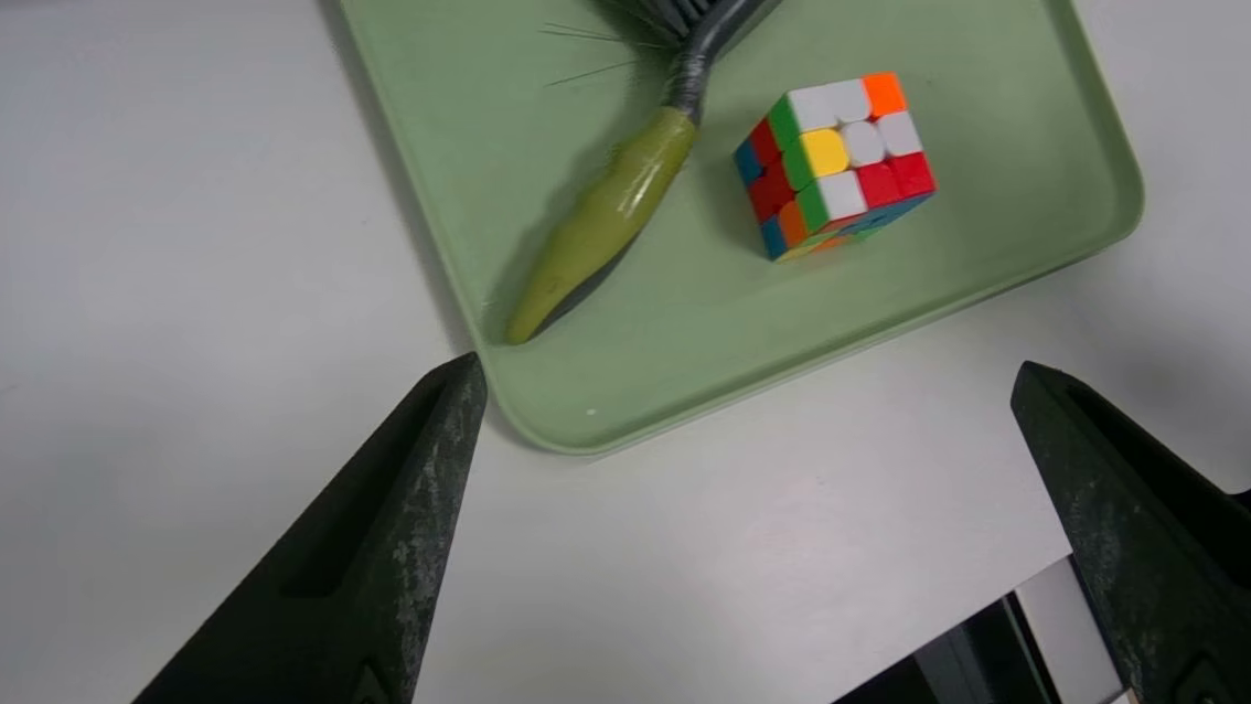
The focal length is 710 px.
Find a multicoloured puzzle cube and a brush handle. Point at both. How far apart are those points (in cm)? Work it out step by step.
Multicoloured puzzle cube: at (832, 161), depth: about 27.9 cm
Brush handle: at (617, 205), depth: about 27.7 cm
Offset across the image: about 8.6 cm
Depth offset = 27.9 - 27.7 = 0.2 cm
Distance = sqrt(offset across the image^2 + depth offset^2) = sqrt(8.6^2 + 0.2^2) = 8.6 cm
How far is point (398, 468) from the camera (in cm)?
9.3
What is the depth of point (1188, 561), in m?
0.08
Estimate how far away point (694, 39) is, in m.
0.29
